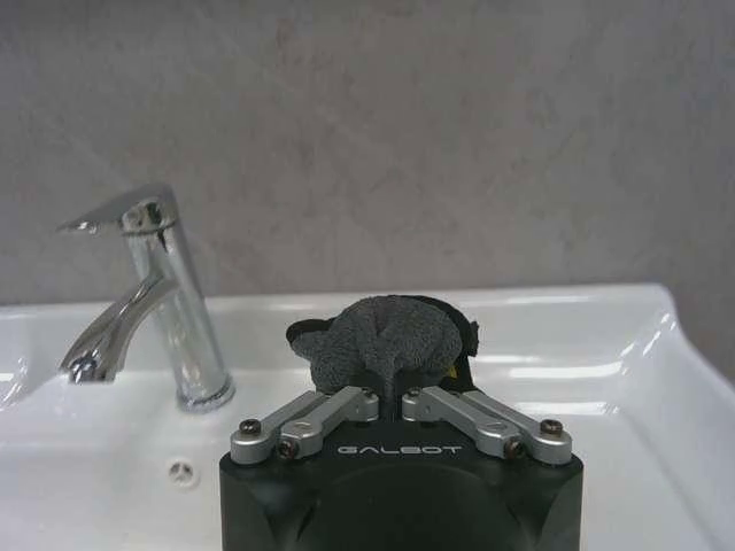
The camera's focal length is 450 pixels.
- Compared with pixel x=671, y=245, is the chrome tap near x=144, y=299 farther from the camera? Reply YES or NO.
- NO
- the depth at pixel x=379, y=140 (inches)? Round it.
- 14 inches
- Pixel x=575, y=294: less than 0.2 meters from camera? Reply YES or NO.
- NO
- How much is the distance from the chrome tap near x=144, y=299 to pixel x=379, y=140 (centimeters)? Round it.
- 22 centimeters
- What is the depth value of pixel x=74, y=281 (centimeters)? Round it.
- 45 centimeters
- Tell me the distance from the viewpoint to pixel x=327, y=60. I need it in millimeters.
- 345 millimeters
